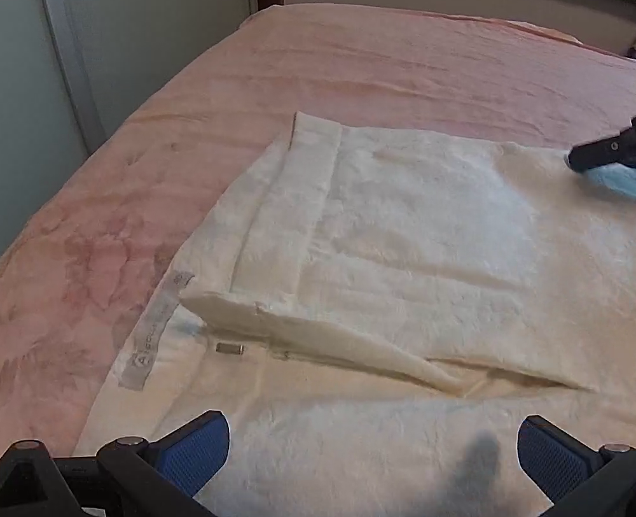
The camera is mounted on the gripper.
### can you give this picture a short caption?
a gripper reaches over a pale garment spread out on a pink bed.

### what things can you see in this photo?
there's a cream-white garment with a grey label and a small metal clasp, a pinkish bed cover under it, black gripper fingers with blue pads, and a black and light-blue thing at the right edge.

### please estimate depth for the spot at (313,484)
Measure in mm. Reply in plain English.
Along the camera's viewing axis, the spot at (313,484) is 162 mm out.

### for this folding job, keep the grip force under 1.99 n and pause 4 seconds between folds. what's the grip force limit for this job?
the grip force should stay under 1.99 n.

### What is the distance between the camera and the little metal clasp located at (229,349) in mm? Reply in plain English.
The little metal clasp located at (229,349) appears at a camera distance of 214 mm.

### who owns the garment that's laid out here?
can't tell from the photo

